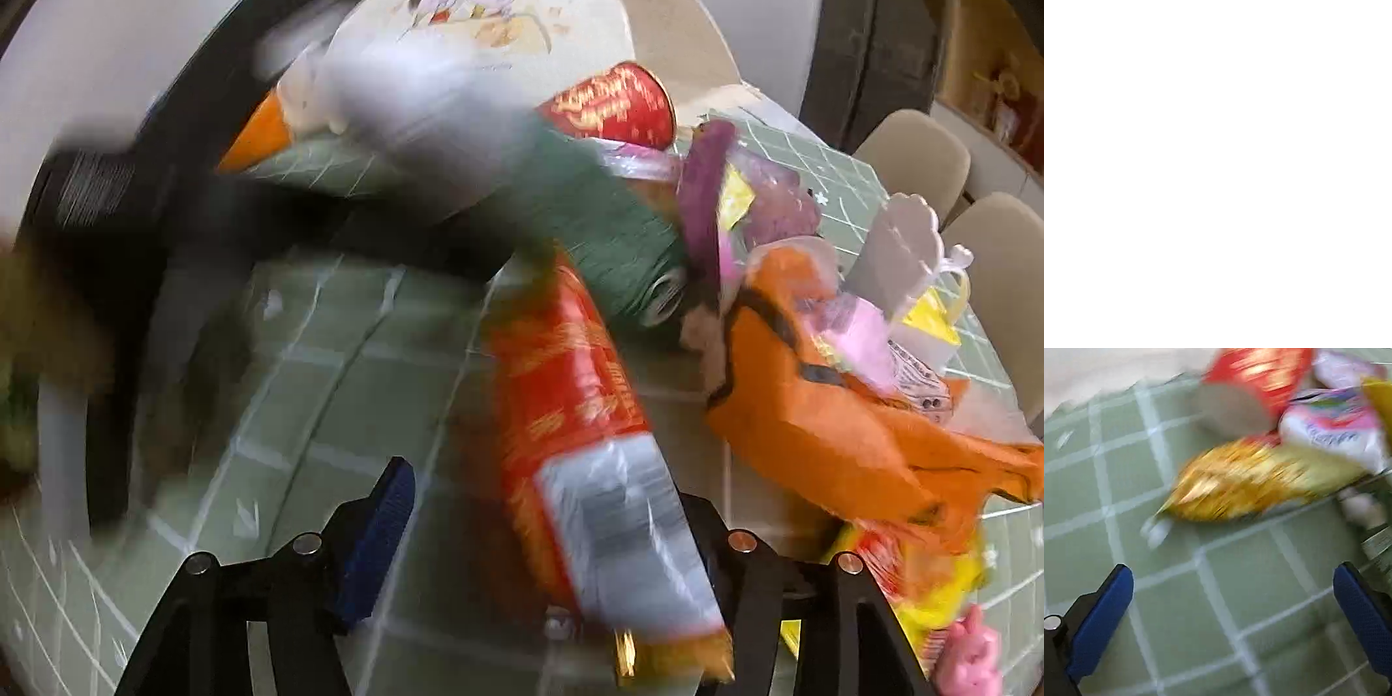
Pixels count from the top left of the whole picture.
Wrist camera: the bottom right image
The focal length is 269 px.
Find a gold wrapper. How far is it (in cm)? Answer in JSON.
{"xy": [1246, 484], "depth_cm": 12.2}
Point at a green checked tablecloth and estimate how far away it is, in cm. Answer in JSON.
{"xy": [1226, 611], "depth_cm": 11.8}
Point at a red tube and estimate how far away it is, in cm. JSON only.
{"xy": [1260, 361], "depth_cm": 13.6}
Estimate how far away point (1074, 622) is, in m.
0.071
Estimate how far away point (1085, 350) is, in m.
0.188
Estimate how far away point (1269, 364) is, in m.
0.136
